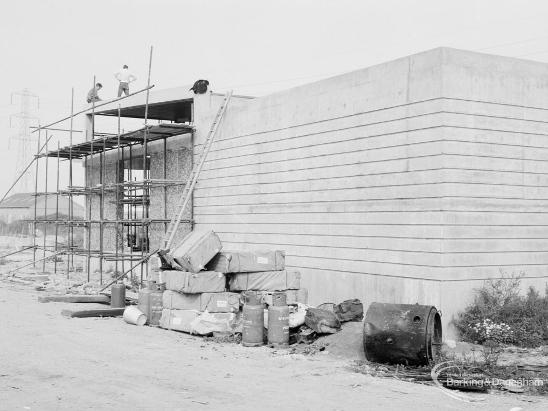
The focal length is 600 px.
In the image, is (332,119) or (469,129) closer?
(469,129)

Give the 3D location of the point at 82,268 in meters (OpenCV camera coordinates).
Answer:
(-7.82, 2.58, 24.71)

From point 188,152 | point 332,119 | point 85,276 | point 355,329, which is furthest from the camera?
point 85,276

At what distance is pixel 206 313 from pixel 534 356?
5.81 m

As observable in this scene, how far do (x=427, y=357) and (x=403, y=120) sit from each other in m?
4.87

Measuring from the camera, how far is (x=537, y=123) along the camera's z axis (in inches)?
471

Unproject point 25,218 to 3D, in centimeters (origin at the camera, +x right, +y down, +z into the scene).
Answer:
(-2846, 148, 6920)

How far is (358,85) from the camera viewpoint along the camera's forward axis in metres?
12.7

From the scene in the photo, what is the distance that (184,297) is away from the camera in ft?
39.3

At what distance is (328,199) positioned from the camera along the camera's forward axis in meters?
13.4

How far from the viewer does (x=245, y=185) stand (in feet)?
52.9

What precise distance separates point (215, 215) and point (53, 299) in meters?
4.95

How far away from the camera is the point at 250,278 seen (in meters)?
12.2

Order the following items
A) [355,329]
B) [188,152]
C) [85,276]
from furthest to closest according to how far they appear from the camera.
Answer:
1. [85,276]
2. [188,152]
3. [355,329]

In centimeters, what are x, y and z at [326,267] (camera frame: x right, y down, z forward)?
(117, 138, 1337)

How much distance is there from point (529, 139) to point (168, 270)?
25.2 ft

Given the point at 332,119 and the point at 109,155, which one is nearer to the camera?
the point at 332,119

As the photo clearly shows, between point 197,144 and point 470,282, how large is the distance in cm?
1013

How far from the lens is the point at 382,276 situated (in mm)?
11819

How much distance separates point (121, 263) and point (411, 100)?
46.3 ft

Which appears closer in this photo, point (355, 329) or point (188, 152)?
point (355, 329)

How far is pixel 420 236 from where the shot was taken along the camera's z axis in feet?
36.3

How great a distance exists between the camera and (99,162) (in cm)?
2428
